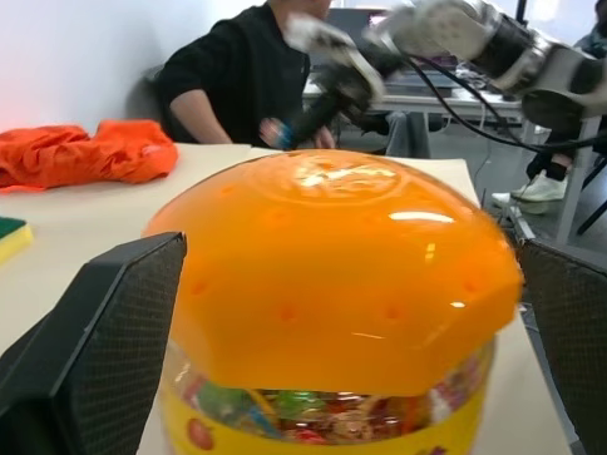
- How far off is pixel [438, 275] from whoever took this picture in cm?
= 13.1
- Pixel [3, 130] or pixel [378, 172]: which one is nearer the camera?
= pixel [378, 172]
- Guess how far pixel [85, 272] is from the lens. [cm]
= 7.5
